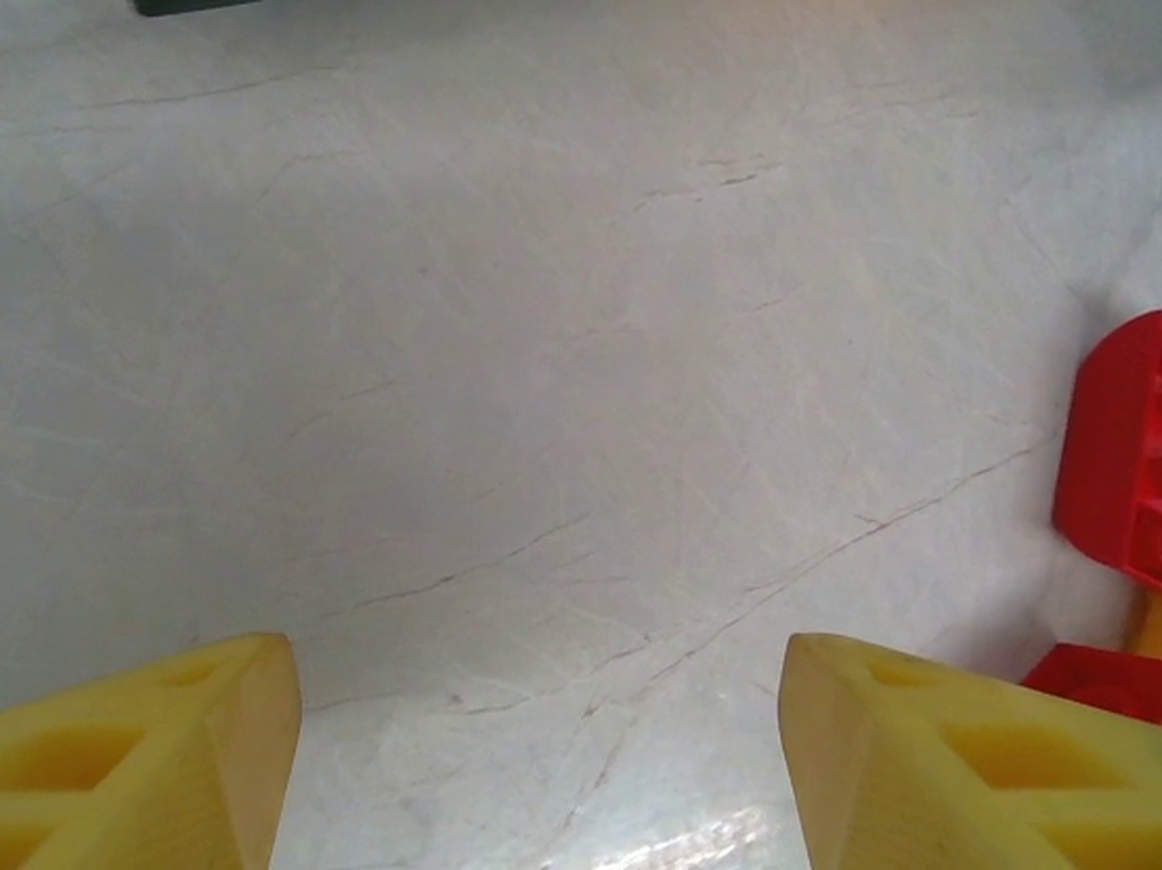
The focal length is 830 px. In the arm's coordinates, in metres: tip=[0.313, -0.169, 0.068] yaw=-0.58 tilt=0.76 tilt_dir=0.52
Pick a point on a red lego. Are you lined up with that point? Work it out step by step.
Red lego: at (1135, 504)
Going straight down, the gripper lands at: (423, 637)
Offset right in the picture ≈ 0.155 m
Offset up in the picture ≈ 0.021 m
Picture right, in the arm's axes = (cos(yaw), sin(yaw)) = (cos(-0.58), sin(-0.58)) = (0.836, -0.548)
Picture up, in the arm's axes = (-sin(yaw), cos(yaw)) = (0.548, 0.836)
Move = offset right × picture right + offset up × picture up = 0.155 × (0.836, -0.548) + 0.021 × (0.548, 0.836) = (0.141, -0.067) m
Target = tip + move = (0.313, -0.169) + (0.141, -0.067) = (0.454, -0.236) m
Distance to move = √(0.141² + (-0.067)²) = 0.156 m
Lined up (within 0.02 m)? 0.156 ≥ 0.02, so no
